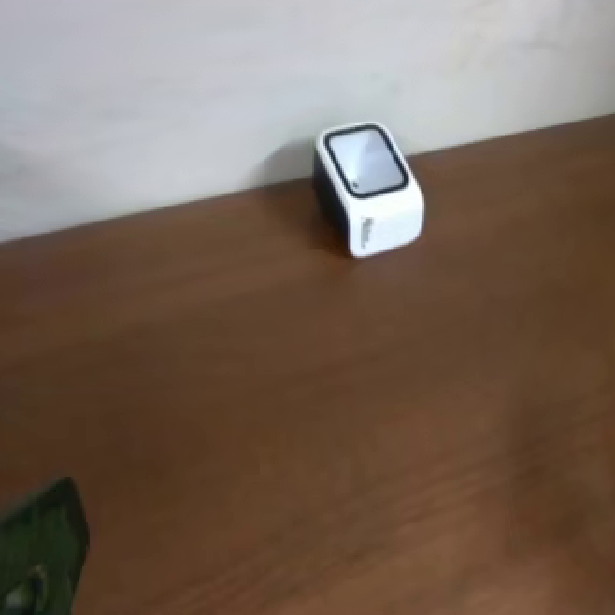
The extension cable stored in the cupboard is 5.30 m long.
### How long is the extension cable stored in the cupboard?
5.30 m

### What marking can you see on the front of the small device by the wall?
It has small dark lettering near one side of its front.

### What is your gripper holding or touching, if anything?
Nothing that can be seen

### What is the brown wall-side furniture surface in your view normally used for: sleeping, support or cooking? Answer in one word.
Support

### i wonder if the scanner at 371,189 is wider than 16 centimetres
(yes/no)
No.

